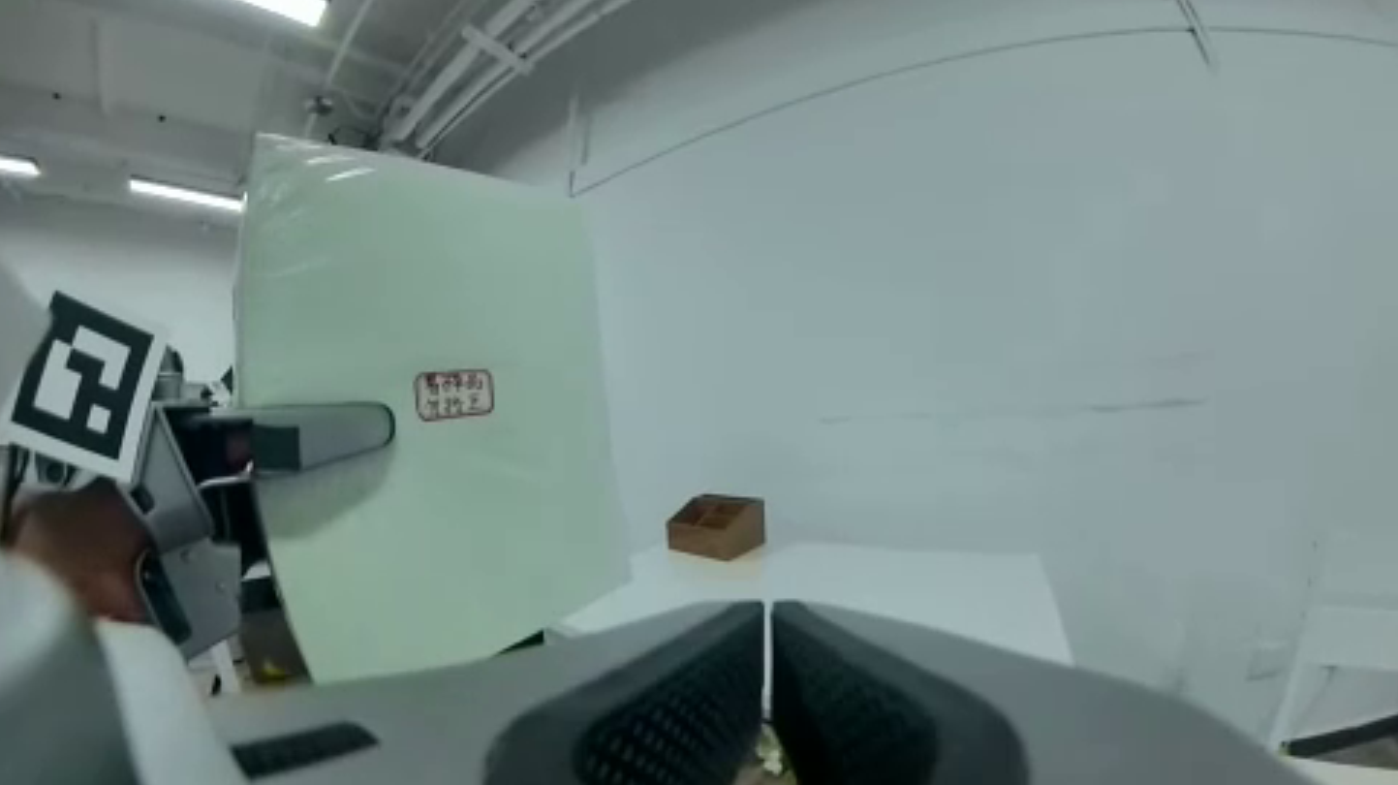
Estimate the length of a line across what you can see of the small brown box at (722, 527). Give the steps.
True size ≈ 24.2 cm
Edge pixels: (667, 527), (762, 527)
Apparent size = 762 - 667 = 95 px
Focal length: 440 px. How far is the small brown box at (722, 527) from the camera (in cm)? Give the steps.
Depth = focal length · true size / apparent size = 440 · 24.2 / 95 = 112.1 cm
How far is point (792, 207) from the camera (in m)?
1.381
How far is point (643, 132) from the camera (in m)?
1.757
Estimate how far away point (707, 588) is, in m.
0.830
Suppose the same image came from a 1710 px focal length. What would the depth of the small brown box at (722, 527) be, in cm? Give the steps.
Depth = focal length · true size / apparent size = 1710 · 24.2 / 95 = 435.6 cm
